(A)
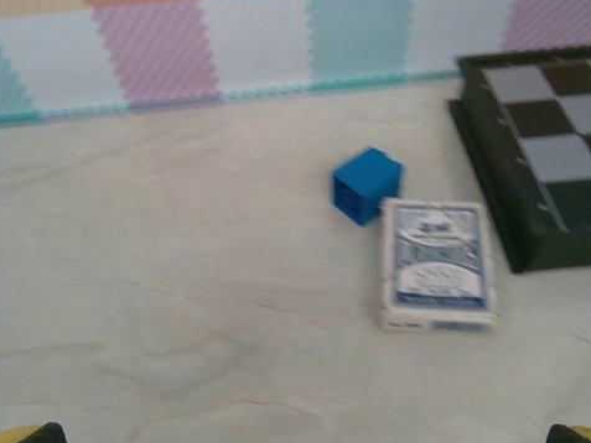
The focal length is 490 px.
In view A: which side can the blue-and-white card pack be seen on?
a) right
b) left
a) right
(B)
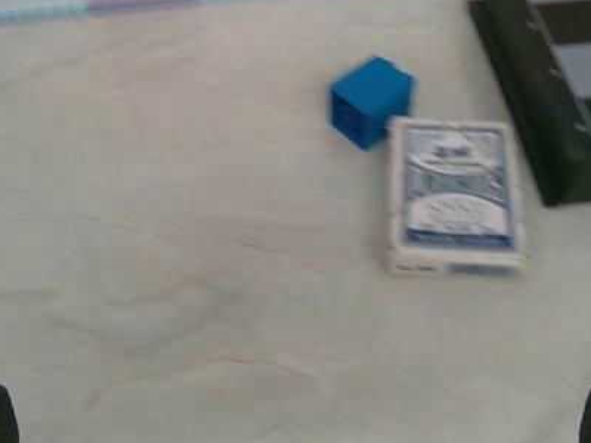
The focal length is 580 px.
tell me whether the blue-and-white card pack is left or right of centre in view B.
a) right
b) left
a) right
